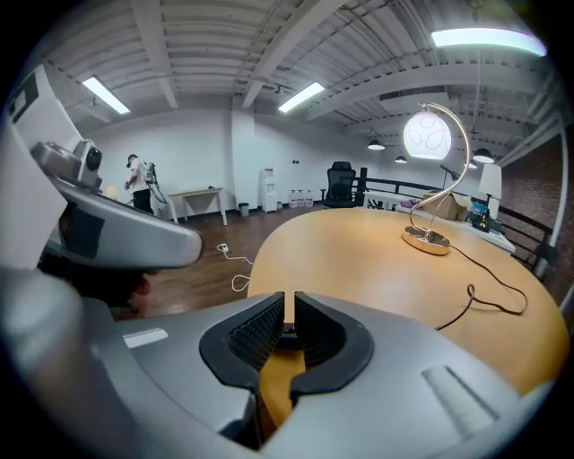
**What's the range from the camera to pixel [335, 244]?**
32 cm

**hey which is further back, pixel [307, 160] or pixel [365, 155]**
Pixel [365, 155]

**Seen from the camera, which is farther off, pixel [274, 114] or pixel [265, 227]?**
Pixel [274, 114]

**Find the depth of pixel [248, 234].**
219 cm

